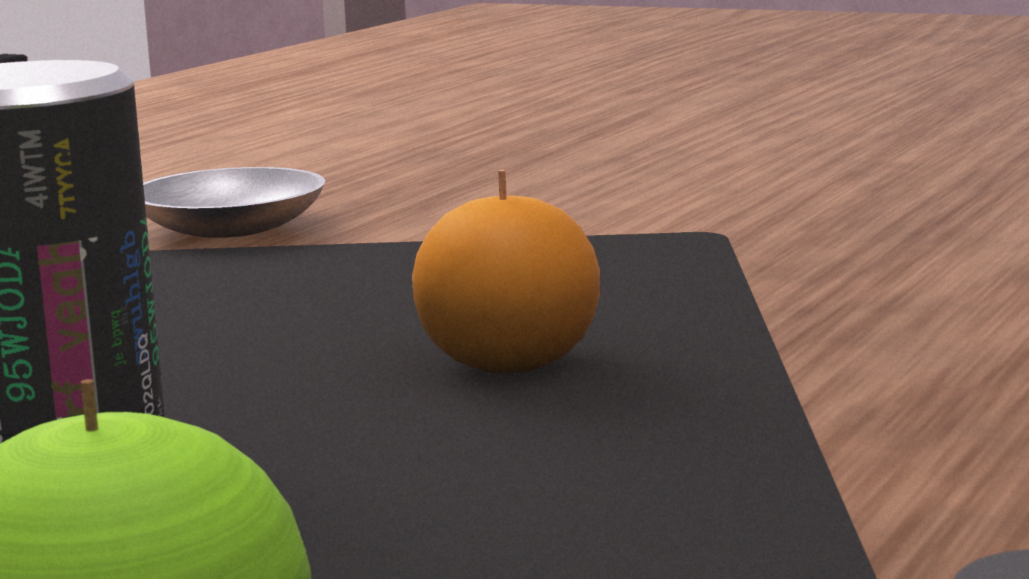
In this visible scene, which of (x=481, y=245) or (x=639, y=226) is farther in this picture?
(x=639, y=226)

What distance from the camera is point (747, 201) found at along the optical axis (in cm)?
89.4

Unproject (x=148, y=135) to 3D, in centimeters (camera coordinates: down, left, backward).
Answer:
(-9.6, 22.8, -113.8)

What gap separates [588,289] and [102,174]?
0.178m

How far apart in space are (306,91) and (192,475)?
0.951 m

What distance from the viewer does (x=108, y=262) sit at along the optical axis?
53.3cm

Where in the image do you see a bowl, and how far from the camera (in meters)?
[229, 193], 0.912 meters

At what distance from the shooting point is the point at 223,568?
1.143ft

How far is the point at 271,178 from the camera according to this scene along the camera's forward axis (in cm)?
91.3

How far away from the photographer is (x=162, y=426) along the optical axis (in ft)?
1.221

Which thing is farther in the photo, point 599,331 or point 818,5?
point 818,5

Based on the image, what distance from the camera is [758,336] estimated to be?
674mm

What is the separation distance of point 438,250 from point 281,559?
0.269 meters

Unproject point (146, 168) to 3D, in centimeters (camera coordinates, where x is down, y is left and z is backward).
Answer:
(-6.8, 20.8, -103.4)

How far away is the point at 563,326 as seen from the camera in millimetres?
621

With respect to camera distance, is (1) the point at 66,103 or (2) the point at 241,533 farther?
(1) the point at 66,103

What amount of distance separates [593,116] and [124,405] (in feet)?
2.094

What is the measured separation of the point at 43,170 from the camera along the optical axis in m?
0.515
